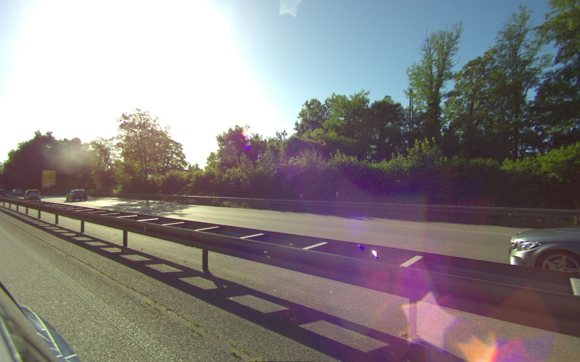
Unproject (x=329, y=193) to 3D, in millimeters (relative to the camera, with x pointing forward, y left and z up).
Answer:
(21324, -3081, -952)

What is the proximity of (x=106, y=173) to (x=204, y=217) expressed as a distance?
183 feet

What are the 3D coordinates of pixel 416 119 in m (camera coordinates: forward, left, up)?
(39.23, -17.04, 7.72)

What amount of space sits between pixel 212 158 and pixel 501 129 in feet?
141

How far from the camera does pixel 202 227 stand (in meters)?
13.1

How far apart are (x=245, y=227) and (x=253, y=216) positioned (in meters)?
4.69

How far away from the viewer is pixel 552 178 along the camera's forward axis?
13.8 metres

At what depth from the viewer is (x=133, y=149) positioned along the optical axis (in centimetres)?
4497

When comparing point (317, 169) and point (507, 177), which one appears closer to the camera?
point (507, 177)

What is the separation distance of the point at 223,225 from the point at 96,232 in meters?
4.91

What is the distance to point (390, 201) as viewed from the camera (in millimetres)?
18081

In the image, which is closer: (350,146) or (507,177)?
(507,177)

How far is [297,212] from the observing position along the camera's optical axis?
20.0 metres

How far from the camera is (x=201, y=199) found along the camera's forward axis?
94.8 feet

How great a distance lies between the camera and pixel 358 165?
819 inches

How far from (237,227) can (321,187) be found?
959 cm

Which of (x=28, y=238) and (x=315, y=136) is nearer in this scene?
(x=28, y=238)

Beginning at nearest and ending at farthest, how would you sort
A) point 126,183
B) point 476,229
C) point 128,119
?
point 476,229 → point 128,119 → point 126,183

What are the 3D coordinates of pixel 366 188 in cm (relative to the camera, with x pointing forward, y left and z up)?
(1975, -531, -53)

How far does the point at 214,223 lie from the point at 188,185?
65.3ft

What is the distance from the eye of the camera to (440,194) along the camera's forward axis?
16131mm

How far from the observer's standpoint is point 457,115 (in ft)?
135

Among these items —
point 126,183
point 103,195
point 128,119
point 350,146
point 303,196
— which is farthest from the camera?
point 103,195
